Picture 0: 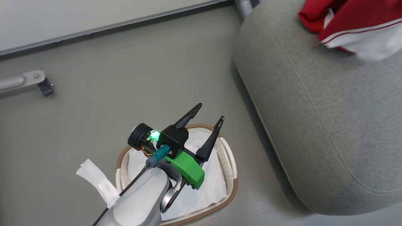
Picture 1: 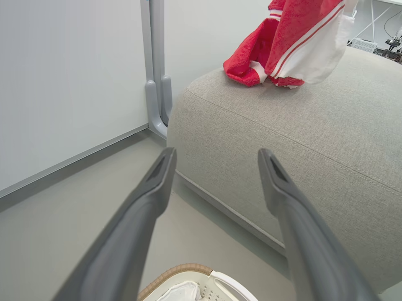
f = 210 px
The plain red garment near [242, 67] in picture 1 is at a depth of 41.1cm.
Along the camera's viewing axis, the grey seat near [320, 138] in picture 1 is 33.0cm out.
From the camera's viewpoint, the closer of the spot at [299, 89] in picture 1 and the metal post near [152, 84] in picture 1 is the spot at [299, 89] in picture 1.
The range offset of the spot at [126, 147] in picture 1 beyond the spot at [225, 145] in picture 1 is 33.9cm.
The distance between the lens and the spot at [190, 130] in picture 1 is 44.0cm.
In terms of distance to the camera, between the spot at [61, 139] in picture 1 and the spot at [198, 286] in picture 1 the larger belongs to the spot at [61, 139] in picture 1.
